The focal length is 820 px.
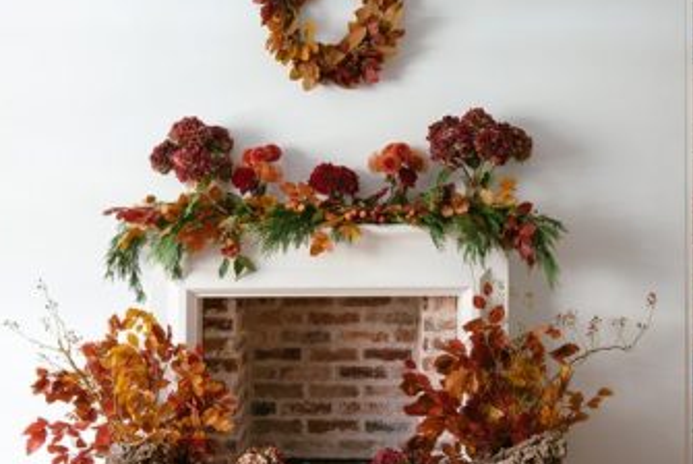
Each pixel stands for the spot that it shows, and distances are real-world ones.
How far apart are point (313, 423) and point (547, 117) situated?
5.03 ft

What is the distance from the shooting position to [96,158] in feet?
9.95

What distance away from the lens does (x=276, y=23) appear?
2978mm

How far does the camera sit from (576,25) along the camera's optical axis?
3118 millimetres

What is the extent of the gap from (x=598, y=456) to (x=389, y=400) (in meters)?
0.83

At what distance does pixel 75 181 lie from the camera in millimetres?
3028

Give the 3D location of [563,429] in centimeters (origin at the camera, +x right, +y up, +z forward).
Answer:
(70, -64, 269)

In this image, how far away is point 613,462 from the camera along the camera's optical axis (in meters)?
3.11

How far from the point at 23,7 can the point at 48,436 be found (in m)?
1.57

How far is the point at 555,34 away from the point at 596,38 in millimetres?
154

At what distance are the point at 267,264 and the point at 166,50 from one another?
89 centimetres

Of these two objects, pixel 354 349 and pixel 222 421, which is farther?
pixel 354 349

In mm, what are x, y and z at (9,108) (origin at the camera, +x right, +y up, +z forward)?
(-1255, 457, 3019)

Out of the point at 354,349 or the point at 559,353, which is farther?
the point at 354,349

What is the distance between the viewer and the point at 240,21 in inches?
120

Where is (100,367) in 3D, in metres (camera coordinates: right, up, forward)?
(-0.82, -0.45, 2.68)

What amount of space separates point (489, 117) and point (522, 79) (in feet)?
0.88

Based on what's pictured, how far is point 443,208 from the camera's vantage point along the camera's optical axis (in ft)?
9.25

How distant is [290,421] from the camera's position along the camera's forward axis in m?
3.41

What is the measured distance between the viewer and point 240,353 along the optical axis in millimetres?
3146
